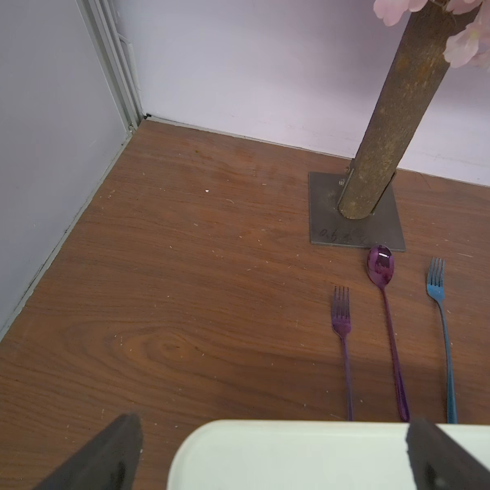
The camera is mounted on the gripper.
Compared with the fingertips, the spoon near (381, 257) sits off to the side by 16 cm to the right.
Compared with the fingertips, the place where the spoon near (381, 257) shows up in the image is higher.
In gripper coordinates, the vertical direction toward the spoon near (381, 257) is down.
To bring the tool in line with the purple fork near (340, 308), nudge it right.
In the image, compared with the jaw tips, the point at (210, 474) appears lower.
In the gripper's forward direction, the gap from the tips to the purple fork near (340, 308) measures 25 cm.
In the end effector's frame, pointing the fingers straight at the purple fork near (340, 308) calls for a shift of 9 cm to the right and 13 cm down.
